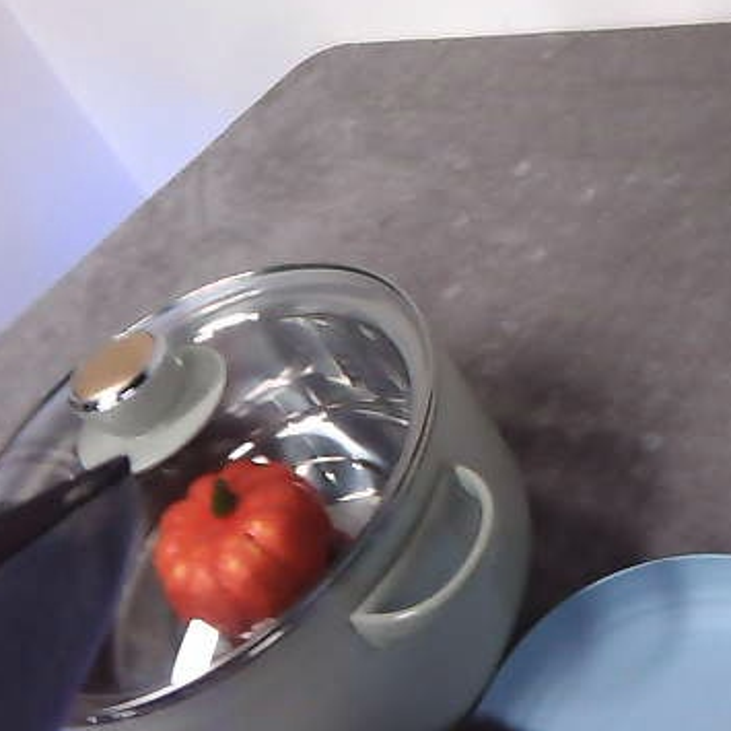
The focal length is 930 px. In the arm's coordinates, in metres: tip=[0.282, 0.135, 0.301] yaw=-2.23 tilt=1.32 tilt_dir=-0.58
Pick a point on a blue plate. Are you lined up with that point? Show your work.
Blue plate: pixel (697, 678)
Where the gripper would land if it went straight down: below the picture
Offset right in the picture ≈ 0.014 m
Offset up in the picture ≈ 0.129 m
Picture right, in the arm's axes = (cos(yaw), sin(yaw)) = (cos(-2.23), sin(-2.23)) = (-0.612, -0.790)
Picture up, in the arm's axes = (-sin(yaw), cos(yaw)) = (0.790, -0.612)
Move = offset right * picture right + offset up * picture up = 0.014 * (-0.612, -0.790) + 0.129 * (0.790, -0.612) = (0.093, -0.090) m
Target = tip + move = (0.282, 0.135) + (0.093, -0.090) = (0.375, 0.045) m
Distance to move = sqrt(0.093^2 + (-0.090)^2) = 0.129 m
Lined up (within 0.02 m)? 0.129 >= 0.02, so no
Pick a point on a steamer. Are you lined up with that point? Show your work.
Steamer: pixel (419, 637)
Where the gripper would land if it went straight down: below the picture
Offset right in the picture ≈ -0.082 m
Offset up in the picture ≈ 0.119 m
Picture right, in the arm's axes = (cos(yaw), sin(yaw)) = (cos(-2.23), sin(-2.23)) = (-0.612, -0.790)
Picture up, in the arm's axes = (-sin(yaw), cos(yaw)) = (0.790, -0.612)
Move = offset right * picture right + offset up * picture up = -0.082 * (-0.612, -0.790) + 0.119 * (0.790, -0.612) = (0.144, -0.008) m
Target = tip + move = (0.282, 0.135) + (0.144, -0.008) = (0.426, 0.127) m
Distance to move = sqrt(0.144^2 + (-0.008)^2) = 0.144 m
Lined up (within 0.02 m)? 0.144 >= 0.02, so no
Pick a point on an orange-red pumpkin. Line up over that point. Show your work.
Orange-red pumpkin: pixel (246, 540)
Where the gripper would land if it went straight down: below the picture
Offset right in the picture ≈ -0.162 m
Offset up in the picture ≈ 0.176 m
Picture right, in the arm's axes = (cos(yaw), sin(yaw)) = (cos(-2.23), sin(-2.23)) = (-0.612, -0.790)
Picture up, in the arm's axes = (-sin(yaw), cos(yaw)) = (0.790, -0.612)
Move = offset right * picture right + offset up * picture up = -0.162 * (-0.612, -0.790) + 0.176 * (0.790, -0.612) = (0.238, 0.020) m
Target = tip + move = (0.282, 0.135) + (0.238, 0.020) = (0.520, 0.155) m
Distance to move = sqrt(0.238^2 + 0.020^2) = 0.239 m
Lined up to begin with (within 0.02 m)? 0.239 >= 0.02, so no
